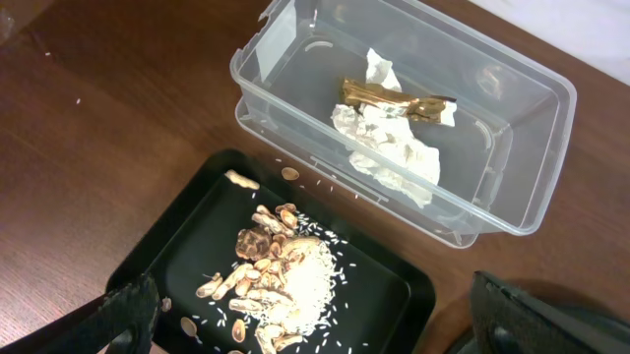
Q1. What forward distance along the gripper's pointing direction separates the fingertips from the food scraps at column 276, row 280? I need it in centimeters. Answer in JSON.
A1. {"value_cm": 17.7}

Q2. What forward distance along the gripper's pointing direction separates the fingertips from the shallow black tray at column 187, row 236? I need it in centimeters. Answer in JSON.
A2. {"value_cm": 20.4}

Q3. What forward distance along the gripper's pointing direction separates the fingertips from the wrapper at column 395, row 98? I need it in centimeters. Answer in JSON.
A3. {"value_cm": 29.7}

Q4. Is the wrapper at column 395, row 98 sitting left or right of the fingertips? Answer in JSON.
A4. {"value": "right"}

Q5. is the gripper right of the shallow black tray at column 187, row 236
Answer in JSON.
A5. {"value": true}

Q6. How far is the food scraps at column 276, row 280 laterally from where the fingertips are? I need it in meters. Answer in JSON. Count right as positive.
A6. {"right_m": -0.040}

